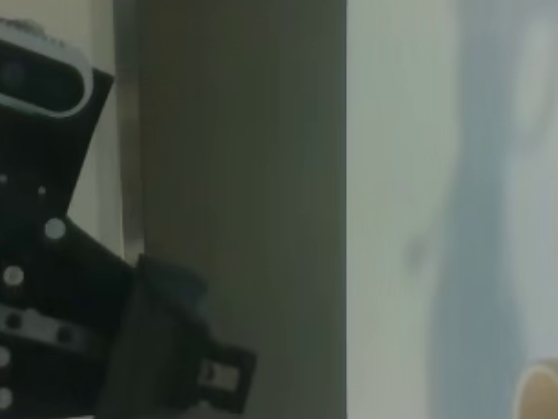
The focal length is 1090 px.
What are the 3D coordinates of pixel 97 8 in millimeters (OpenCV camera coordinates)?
(-233, -259, 1393)

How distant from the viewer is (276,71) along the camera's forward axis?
1.427 m

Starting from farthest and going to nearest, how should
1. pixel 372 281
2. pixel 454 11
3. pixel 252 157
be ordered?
pixel 252 157 > pixel 372 281 > pixel 454 11

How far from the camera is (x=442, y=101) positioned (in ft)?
1.823

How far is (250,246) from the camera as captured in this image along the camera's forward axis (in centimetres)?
149.8

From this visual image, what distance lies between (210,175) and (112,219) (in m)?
0.149

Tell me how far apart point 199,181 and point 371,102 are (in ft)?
2.684

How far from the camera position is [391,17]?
0.622 m

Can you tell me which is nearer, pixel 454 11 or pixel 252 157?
pixel 454 11

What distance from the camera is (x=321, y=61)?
1432mm

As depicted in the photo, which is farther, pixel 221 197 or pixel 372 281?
pixel 221 197

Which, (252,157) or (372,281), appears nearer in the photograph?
(372,281)

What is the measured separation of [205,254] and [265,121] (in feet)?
0.659

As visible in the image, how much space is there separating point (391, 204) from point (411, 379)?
0.098 meters

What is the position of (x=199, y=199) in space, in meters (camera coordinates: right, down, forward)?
(-0.106, -0.013, 1.468)

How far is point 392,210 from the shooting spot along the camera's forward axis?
24.59 inches

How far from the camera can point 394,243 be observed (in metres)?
0.626

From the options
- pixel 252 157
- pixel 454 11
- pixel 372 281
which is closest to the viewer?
pixel 454 11

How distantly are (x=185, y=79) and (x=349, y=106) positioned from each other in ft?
2.433

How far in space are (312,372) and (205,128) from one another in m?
0.388

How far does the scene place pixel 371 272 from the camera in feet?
2.181

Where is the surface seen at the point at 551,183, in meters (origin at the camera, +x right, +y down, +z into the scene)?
(0.110, -0.011, 0.451)

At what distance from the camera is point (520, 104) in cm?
47.5
